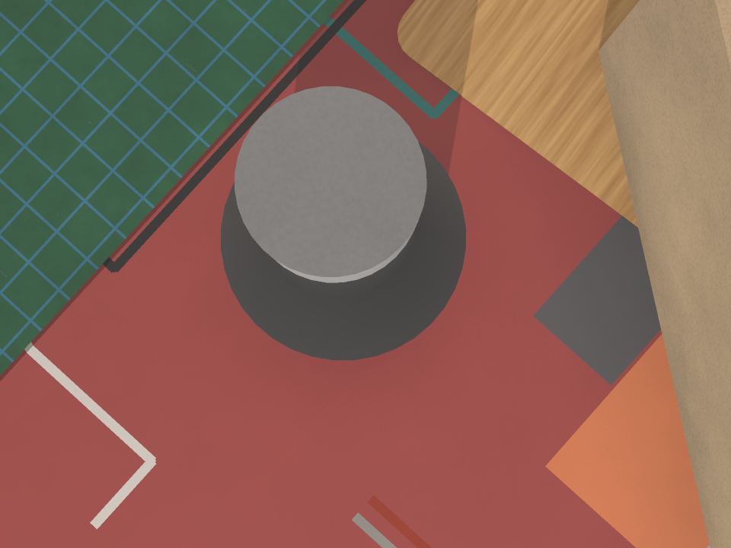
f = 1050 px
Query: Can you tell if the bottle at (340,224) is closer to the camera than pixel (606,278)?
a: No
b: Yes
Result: b
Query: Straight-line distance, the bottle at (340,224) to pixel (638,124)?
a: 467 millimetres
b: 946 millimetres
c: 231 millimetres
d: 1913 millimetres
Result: c
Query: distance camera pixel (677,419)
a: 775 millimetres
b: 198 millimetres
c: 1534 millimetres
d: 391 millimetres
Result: d
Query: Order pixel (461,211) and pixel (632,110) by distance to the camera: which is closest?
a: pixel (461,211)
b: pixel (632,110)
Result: a
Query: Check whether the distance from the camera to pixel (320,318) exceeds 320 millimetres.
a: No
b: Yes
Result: a
